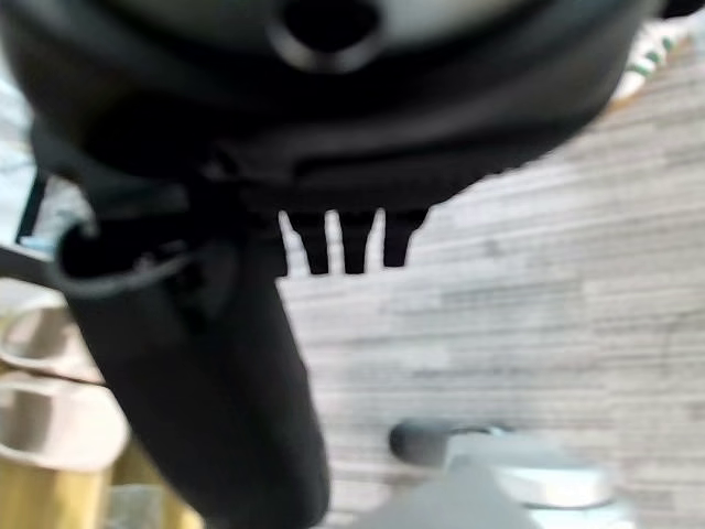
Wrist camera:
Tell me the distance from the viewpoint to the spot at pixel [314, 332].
About 66 cm
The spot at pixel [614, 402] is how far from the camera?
About 44 cm
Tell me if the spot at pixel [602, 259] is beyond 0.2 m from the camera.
Yes
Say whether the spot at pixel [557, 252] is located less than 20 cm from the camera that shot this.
No
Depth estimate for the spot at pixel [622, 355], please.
About 45 cm
